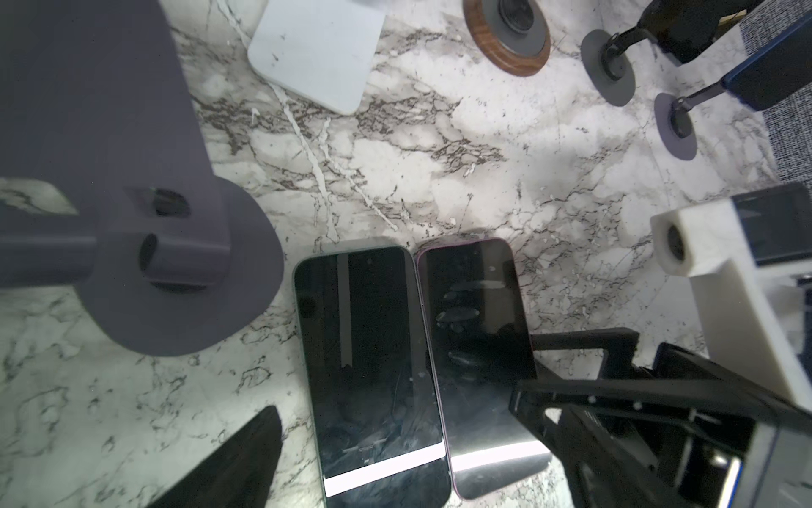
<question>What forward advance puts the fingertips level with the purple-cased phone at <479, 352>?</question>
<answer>8.0 cm.</answer>
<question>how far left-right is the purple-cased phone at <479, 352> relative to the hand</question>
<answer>4.2 cm to the right.</answer>
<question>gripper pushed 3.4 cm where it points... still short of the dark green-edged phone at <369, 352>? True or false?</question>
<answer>True.</answer>
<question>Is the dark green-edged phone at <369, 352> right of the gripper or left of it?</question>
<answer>Left.</answer>
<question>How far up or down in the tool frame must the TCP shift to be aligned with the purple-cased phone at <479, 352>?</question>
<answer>4.6 cm down.</answer>
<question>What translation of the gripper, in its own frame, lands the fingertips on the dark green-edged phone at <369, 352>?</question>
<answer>2.6 cm to the left, then 2.7 cm down, then 6.1 cm forward.</answer>
